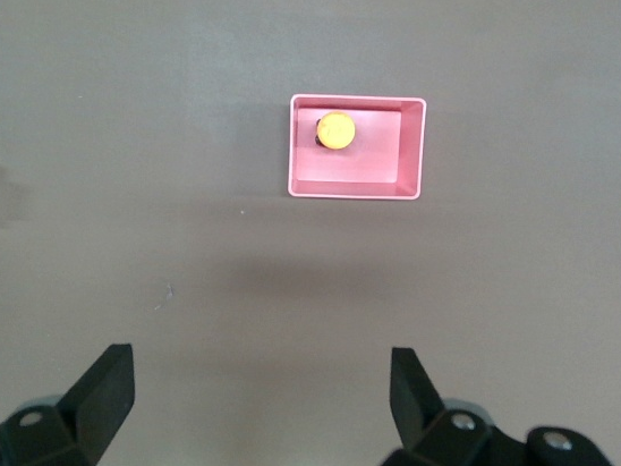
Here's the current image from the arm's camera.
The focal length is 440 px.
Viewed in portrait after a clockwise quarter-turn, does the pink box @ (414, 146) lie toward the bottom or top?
bottom

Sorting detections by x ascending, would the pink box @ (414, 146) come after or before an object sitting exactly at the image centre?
after

